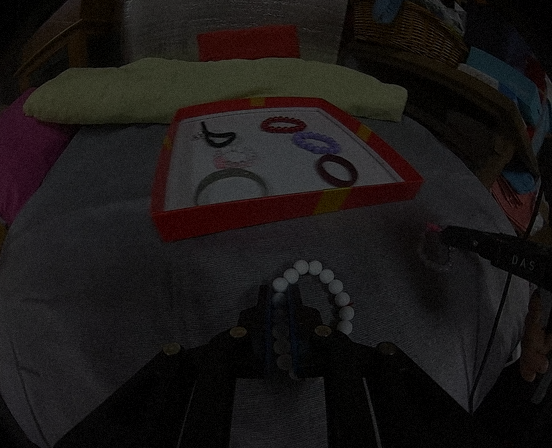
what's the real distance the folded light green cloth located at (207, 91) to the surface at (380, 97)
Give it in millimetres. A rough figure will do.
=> 372 millimeters
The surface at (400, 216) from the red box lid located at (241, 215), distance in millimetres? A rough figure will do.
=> 155 millimeters
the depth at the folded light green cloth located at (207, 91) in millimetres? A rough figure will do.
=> 284 millimeters
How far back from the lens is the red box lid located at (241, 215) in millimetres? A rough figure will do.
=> 149 millimeters
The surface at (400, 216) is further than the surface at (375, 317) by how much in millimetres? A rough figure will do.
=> 66 millimeters
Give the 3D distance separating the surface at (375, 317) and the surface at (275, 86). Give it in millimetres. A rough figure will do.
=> 401 millimeters
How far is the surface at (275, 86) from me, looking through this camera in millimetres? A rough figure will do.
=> 327 millimeters
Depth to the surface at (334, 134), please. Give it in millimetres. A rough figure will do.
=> 282 millimeters
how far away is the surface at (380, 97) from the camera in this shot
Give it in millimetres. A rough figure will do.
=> 362 millimeters
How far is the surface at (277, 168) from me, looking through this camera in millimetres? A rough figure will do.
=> 208 millimeters
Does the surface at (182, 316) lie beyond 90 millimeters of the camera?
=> Yes
